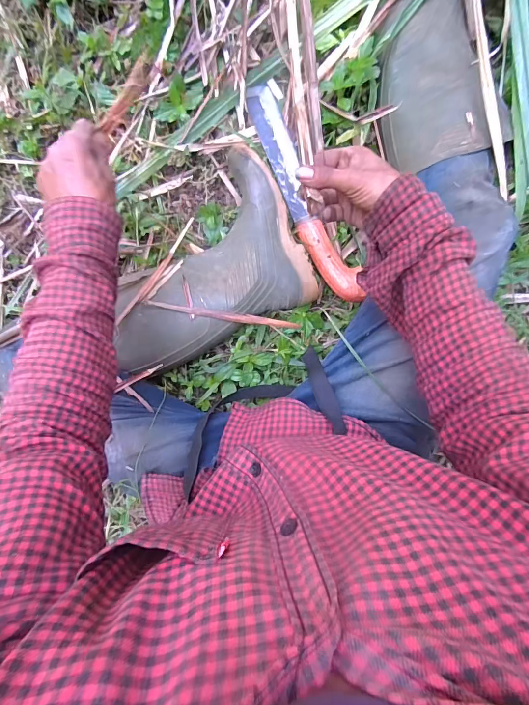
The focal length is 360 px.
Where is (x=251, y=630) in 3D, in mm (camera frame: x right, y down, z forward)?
(-6, 118, 151)

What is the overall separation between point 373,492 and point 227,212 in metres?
0.501

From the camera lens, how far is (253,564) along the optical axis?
189 mm

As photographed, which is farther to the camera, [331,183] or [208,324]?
[208,324]

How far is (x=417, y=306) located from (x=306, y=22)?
433 millimetres

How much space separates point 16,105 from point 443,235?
0.768 metres

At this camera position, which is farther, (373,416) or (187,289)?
(187,289)

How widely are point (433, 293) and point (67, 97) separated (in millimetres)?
643

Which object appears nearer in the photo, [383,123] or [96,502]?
[96,502]

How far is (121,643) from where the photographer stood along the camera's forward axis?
0.485ft

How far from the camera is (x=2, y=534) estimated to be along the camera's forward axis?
8.11 inches

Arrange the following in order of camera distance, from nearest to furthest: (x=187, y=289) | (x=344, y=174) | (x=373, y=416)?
(x=344, y=174) < (x=373, y=416) < (x=187, y=289)

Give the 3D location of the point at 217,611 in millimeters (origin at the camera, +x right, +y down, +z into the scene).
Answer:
(-22, 118, 161)

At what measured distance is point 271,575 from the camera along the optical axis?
0.596ft

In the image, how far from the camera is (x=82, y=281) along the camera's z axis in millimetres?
337

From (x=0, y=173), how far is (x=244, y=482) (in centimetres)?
68.7

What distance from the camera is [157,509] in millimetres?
468

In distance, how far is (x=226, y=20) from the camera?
22.07 inches

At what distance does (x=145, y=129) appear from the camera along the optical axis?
1.920 ft

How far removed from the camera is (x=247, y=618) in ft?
0.512

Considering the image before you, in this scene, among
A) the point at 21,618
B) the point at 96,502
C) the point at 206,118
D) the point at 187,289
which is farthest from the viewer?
the point at 206,118

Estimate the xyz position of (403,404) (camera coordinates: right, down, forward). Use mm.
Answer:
(165, 61, 429)

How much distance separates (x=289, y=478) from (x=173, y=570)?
0.117 m
